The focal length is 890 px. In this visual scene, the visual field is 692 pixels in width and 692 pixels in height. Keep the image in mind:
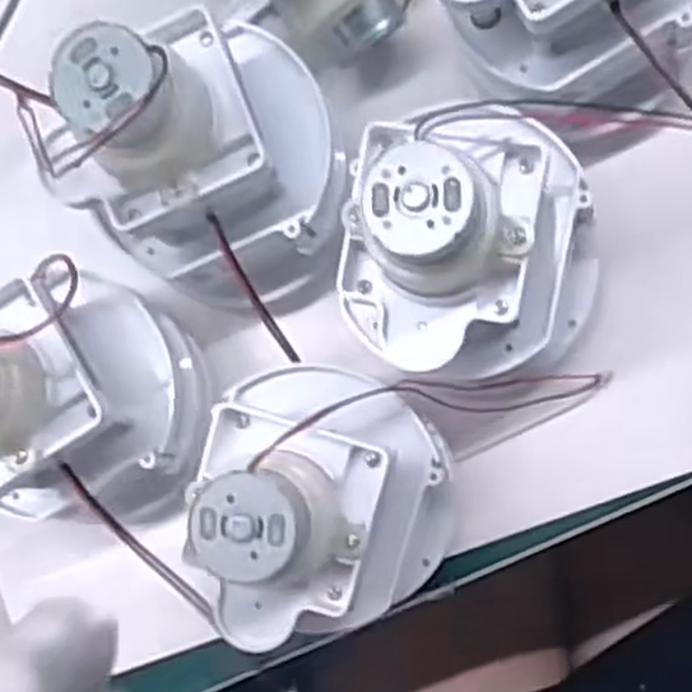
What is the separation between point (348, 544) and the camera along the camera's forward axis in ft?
0.669

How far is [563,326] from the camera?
0.810 ft

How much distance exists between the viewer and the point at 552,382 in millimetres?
253

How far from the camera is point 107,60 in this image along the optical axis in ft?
0.696

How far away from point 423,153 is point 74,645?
12.2 centimetres

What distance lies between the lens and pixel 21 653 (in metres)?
0.162

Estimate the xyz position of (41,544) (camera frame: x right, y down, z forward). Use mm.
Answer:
(-96, 66, 293)

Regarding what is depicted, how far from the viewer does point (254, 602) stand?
0.212 meters

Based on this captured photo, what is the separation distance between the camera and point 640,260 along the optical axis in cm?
26.1

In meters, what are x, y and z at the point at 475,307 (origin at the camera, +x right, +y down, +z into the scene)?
(0.031, -0.008, 0.209)

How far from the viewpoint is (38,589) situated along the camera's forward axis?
0.290 m

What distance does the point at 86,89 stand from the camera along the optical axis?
0.699 feet

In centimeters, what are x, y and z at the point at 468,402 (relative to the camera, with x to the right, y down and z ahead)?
(3.6, 1.7, 25.3)

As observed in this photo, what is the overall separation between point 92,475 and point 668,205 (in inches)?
7.06
